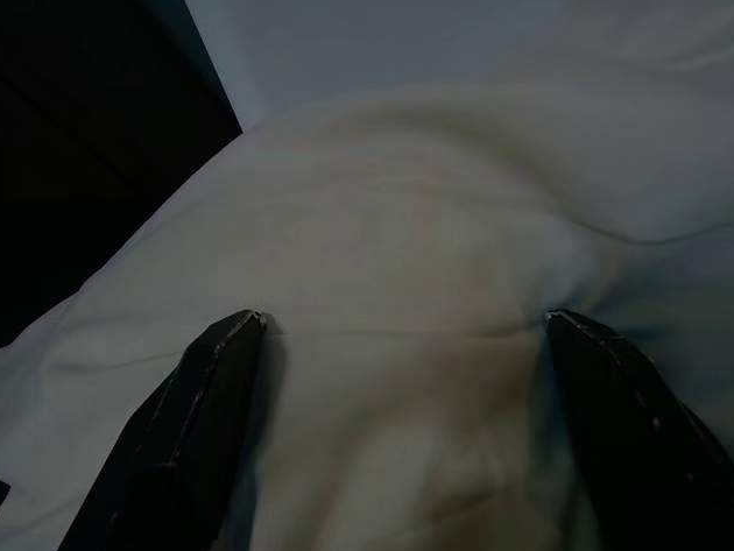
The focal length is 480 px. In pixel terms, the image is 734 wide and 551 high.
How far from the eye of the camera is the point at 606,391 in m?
0.086

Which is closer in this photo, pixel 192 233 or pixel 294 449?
pixel 294 449

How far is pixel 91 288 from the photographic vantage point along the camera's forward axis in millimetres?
135

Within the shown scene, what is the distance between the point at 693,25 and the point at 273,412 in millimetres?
134

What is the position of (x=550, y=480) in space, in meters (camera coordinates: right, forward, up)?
(0.035, 0.091, -0.039)

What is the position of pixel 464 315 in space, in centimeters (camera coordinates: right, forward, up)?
(2.1, 10.4, -0.9)

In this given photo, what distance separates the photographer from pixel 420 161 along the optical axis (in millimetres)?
122

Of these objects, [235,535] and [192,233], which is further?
[192,233]

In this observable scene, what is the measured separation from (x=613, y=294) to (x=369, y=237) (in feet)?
0.186

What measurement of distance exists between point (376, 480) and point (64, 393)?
0.082 metres

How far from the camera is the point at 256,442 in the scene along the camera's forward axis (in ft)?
0.313

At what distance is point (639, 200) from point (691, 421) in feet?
0.171

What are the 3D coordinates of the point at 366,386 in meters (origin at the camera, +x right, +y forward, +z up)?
(0.000, 0.098, -0.023)

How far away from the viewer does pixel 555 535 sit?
8.6cm

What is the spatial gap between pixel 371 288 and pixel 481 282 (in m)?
0.025

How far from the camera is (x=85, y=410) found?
11.4cm

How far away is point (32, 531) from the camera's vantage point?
0.346 ft

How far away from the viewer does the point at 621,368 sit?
8.2 cm

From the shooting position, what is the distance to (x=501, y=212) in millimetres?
111

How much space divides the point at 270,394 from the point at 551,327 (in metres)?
0.063
